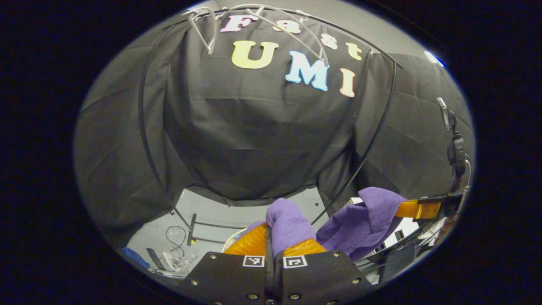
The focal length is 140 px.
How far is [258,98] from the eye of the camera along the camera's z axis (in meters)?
0.87

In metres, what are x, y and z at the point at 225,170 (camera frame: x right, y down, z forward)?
(-0.394, 0.162, 1.129)

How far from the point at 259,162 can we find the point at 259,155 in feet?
0.22

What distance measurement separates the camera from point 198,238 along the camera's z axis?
0.78 meters

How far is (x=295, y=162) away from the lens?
1.20 meters

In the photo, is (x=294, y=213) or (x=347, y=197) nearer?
(x=294, y=213)

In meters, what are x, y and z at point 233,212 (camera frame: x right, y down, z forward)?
(-0.338, 0.604, 1.099)

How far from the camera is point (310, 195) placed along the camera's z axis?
4.739 ft

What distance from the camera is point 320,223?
108.6 cm

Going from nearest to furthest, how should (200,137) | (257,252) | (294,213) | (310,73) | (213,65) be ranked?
(257,252) < (294,213) < (213,65) < (310,73) < (200,137)

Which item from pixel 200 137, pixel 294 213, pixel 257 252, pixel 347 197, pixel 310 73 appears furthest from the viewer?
pixel 347 197

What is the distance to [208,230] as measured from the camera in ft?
2.88

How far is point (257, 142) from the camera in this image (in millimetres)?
1035

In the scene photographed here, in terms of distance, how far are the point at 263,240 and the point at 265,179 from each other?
1.16 metres

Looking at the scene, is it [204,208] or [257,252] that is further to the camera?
[204,208]

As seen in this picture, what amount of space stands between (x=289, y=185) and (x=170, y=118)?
4.303 feet

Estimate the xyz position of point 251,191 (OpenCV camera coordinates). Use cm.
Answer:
(-18.5, 41.1, 128.2)

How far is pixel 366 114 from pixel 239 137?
1102mm

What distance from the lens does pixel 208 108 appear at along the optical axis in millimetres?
846

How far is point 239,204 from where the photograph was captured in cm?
119.6

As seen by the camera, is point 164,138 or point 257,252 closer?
point 257,252

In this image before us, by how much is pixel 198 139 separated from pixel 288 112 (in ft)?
2.38

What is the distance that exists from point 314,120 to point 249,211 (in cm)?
107.1
